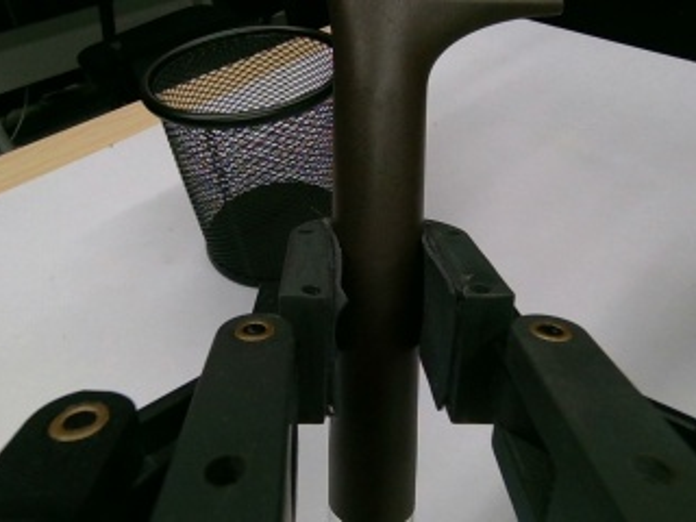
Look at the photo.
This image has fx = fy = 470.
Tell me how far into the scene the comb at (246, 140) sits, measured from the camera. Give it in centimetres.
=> About 17.9 cm from the camera.
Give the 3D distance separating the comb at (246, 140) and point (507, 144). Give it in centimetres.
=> The distance is about 20.6 cm.
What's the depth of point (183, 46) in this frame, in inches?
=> I'd say 8.6 in.
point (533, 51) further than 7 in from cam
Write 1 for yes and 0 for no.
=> 1
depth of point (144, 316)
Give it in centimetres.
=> Depth: 23.5 cm.
